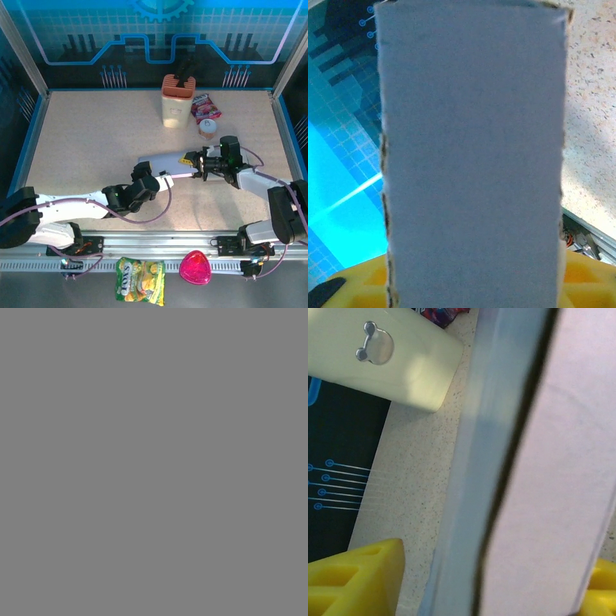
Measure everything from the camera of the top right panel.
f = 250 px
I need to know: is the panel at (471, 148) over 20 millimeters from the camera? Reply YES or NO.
YES.
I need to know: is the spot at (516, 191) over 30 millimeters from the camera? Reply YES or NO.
YES.
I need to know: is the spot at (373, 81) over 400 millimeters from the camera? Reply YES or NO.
YES.
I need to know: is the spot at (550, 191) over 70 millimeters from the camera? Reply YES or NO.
NO.
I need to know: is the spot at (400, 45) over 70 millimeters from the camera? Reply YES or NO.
NO.
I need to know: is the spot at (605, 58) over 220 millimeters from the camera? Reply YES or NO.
NO.
